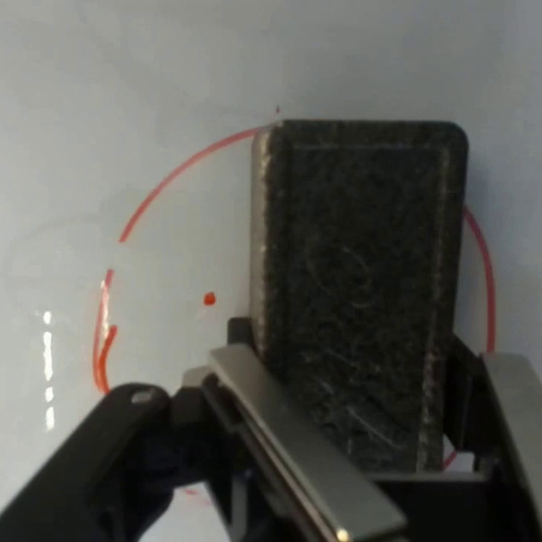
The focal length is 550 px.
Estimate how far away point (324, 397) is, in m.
0.139
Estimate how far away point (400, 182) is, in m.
0.130
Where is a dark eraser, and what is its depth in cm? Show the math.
Position in the image: (359, 181)
Endpoints: (250, 293), (454, 297)
Size in pixels = √((454 − 250)² + (297 − 293)²) = 204 px
Real size ≈ 5.0 cm
Distance = focal length × real size ÷ size in pixels = 550 × 5.0 ÷ 204 = 13.5 cm
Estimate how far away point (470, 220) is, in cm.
16.6
